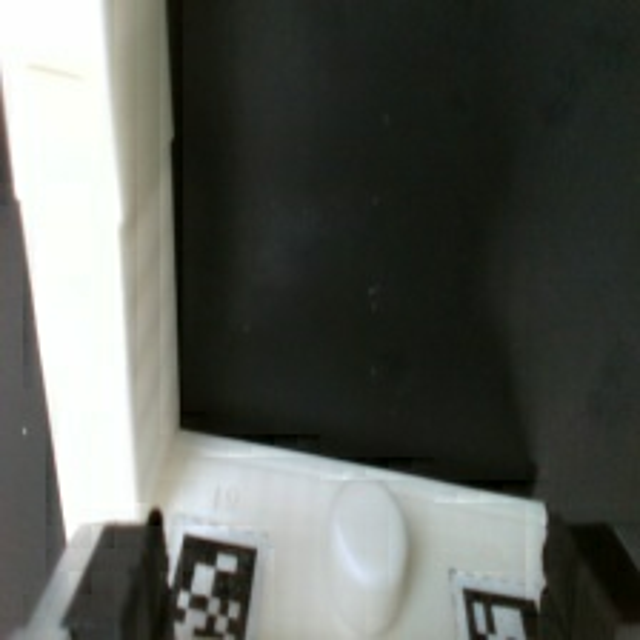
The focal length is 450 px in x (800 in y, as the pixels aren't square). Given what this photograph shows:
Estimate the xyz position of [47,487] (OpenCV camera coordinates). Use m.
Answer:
(-0.093, 0.032, 0.151)

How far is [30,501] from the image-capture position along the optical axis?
15.4 centimetres

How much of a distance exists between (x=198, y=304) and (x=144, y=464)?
0.03 metres

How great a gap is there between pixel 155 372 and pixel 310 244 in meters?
0.05

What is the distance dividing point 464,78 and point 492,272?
0.102 feet

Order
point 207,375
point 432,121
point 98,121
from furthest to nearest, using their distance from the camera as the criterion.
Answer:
point 207,375
point 432,121
point 98,121

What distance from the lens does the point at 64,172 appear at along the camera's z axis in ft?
0.30

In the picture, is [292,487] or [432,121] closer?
[432,121]

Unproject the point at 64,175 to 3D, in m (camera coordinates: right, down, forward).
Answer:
(-0.052, -0.016, 0.091)

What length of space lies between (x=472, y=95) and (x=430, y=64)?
0.44 inches

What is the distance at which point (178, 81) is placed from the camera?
0.11 m

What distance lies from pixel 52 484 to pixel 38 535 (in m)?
0.02

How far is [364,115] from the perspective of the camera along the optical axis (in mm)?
110

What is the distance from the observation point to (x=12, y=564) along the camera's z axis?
163 mm

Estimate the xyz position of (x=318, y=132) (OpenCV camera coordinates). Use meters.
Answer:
(-0.001, -0.025, 0.111)

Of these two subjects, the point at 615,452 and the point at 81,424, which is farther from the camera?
the point at 615,452

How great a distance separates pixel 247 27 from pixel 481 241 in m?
0.07

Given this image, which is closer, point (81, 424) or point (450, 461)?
point (81, 424)

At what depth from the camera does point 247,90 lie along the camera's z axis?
109 mm

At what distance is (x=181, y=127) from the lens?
0.370 feet

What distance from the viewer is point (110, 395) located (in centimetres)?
10.8

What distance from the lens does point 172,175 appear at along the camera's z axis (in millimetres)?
117

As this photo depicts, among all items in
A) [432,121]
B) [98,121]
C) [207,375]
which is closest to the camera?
[98,121]
